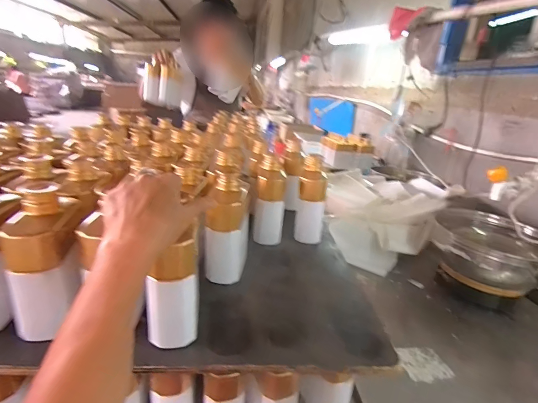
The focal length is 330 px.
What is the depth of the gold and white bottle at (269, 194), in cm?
62.8
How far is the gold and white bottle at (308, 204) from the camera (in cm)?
64.8
